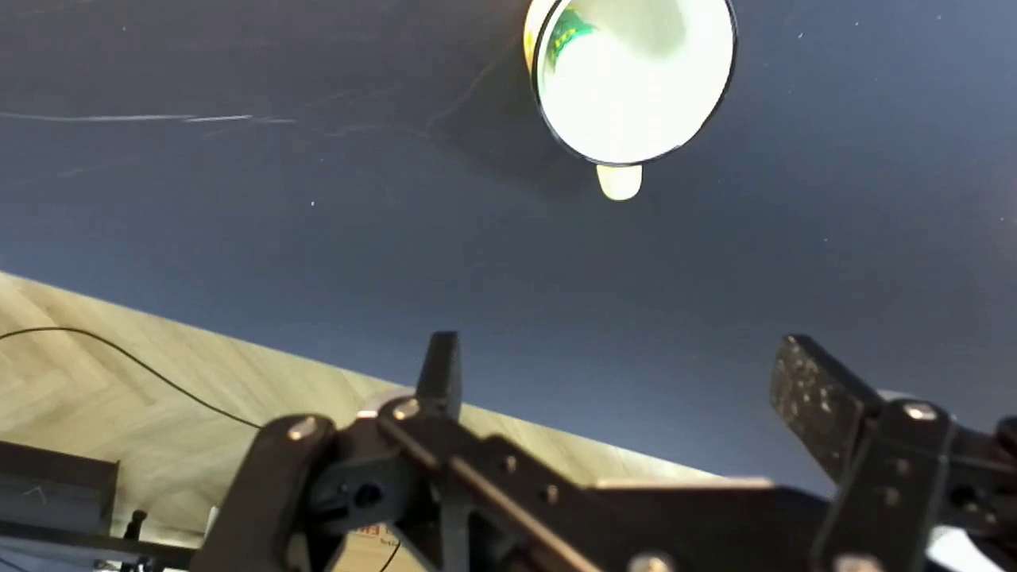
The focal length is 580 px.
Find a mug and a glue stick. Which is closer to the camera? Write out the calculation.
Mug: at (620, 180), depth ≈ 31.2 cm
Glue stick: at (570, 34), depth ≈ 26.3 cm
Compare the depths: 26.3 < 31.2
Answer: glue stick
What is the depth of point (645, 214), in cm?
40.9
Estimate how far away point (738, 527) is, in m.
0.086
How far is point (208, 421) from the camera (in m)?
1.445
